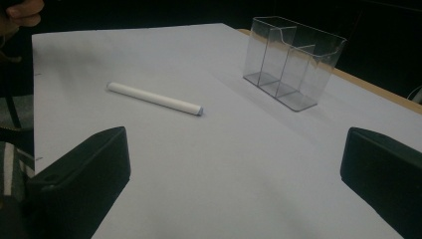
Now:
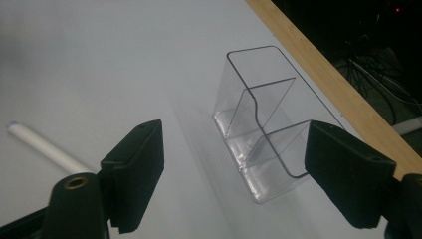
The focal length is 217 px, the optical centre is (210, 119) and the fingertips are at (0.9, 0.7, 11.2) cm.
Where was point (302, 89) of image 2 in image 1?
[303, 30]
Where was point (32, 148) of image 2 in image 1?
[127, 96]
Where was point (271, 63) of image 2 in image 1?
[279, 22]
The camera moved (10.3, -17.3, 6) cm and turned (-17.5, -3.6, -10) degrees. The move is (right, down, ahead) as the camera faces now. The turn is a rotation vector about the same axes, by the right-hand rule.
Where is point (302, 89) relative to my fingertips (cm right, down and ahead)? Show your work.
Match in image 1: (303, 30)
Lens distortion: small
Without the rotation = (303, 30) rotated by (17.5, 3.6, 10) degrees = (364, -42)
Disparity in y = -42 − 89 = -131 px
Pixels from centre = -42 − 119 = -161 px
Depth = (focal length × move down − pixels from centre × move ahead) / disparity = (217 × (-17.3) − (-161) × 6) / (-131) = (-3754.1 − (-966)) / (-131) = -2788.1 / (-131) = 21.3 cm
Right of the camera = (x − centre x) × depth / focal length = (302 − 210) × 21.3 / 217 = 9.0 cm
Down from the camera = (y − centre y) × depth / focal length = (89 − 119) × 21.3 / 217 = -2.9 cm
Offset = (right, down, depth) − fingertips = (9.0, -2.9, 21.3) − (0.9, 0.7, 11.2) = (8.1, -3.6, 10.1) cm
Is that point where the fingertips would close? no
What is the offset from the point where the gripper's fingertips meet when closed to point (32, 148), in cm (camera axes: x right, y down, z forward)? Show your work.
Match in image 1: (127, 96)
Lens distortion: small
Without the rotation = (127, 96) rotated by (17.5, 3.6, 10) degrees = (147, 12)
Disparity in y = 12 − 148 = -136 px
Pixels from centre = 12 − 119 = -107 px
Depth = (focal length × move down − pixels from centre × move ahead) / disparity = (217 × (-17.3) − (-107) × 6) / (-136) = (-3754.1 − (-642)) / (-136) = -3112.1 / (-136) = 22.9 cm
Right of the camera ≈ -19.0 cm
Down from the camera ≈ 3.2 cm
Offset = (right, down, depth) − fingertips = (-19.0, 3.2, 22.9) − (0.9, 0.7, 11.2) = (-19.9, 2.5, 11.7) cm
Is that point where the fingertips would close? no
